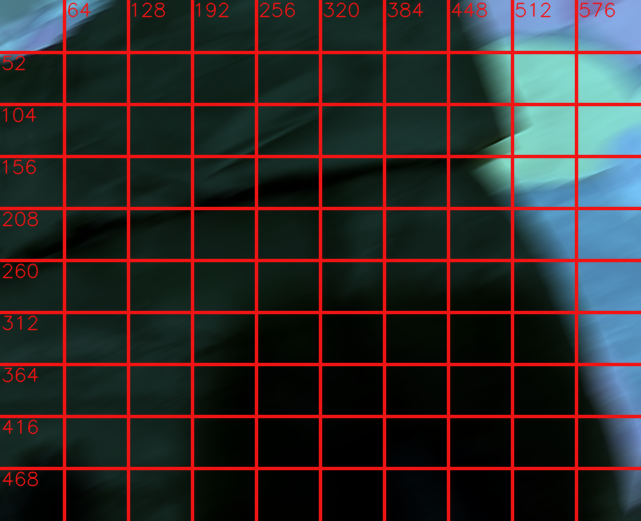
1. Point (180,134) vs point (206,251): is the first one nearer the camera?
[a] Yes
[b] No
b
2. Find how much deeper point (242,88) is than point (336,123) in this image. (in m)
0.029m.
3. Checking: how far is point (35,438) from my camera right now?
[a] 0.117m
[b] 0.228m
a
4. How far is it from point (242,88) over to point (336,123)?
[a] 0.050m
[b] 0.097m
a
